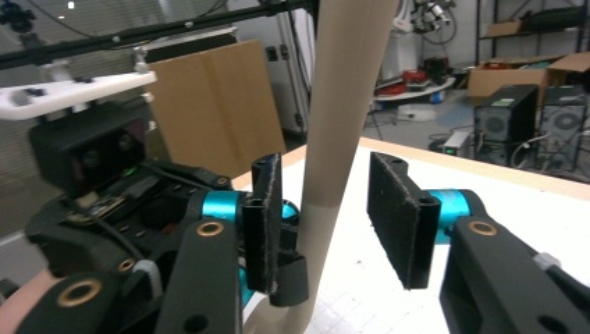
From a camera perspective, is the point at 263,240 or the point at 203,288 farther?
the point at 263,240

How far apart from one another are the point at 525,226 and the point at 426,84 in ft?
9.446

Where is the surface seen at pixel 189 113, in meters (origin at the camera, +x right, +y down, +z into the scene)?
(-0.642, -0.324, 1.846)

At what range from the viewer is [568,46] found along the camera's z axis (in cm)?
256.2

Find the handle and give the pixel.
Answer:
(341, 125)

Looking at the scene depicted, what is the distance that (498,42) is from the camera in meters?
2.989

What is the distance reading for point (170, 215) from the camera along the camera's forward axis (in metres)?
0.169

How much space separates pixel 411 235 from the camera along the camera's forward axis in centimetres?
7.5

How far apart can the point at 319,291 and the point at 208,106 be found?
1.737m

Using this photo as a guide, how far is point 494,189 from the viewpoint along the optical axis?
0.412m

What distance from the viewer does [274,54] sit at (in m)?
2.306

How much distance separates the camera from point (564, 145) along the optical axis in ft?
4.681

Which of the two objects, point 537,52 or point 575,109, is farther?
point 537,52

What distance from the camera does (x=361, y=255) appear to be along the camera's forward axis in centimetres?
35.6

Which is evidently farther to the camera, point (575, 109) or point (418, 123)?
point (418, 123)

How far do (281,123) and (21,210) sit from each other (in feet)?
6.620

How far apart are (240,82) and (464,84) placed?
90.50 inches

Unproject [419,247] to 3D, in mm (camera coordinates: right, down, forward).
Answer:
(31, 20, 75)
